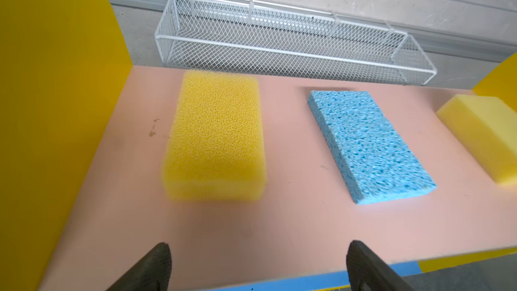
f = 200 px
Suppose the smooth yellow sponge seen at (496, 143) gets flicked horizontally so it crosses the whole picture before leaving. Does it go left or right? Left
If this camera image were flipped horizontally once, which side of the thick coarse yellow sponge seen at (214, 134) would the smooth yellow sponge seen at (496, 143) be on: right or left? Left
In the camera's image, would moving the thick coarse yellow sponge seen at (214, 134) straight to the left head it toward the flat light blue sponge seen at (368, 147)? No
